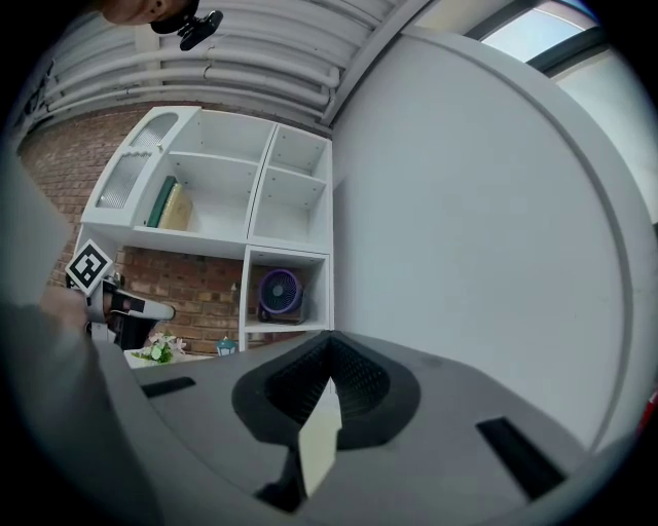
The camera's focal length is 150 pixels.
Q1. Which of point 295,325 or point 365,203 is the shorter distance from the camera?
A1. Point 295,325, it seems.

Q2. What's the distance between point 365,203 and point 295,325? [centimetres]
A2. 59.0 centimetres or so.

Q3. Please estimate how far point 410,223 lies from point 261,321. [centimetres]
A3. Around 59.6 centimetres, point to point.

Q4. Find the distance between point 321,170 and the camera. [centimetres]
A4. That's 73.1 centimetres.

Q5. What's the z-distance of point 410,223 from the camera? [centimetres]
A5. Looks like 46.7 centimetres.

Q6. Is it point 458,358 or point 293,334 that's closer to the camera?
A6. Looks like point 458,358.

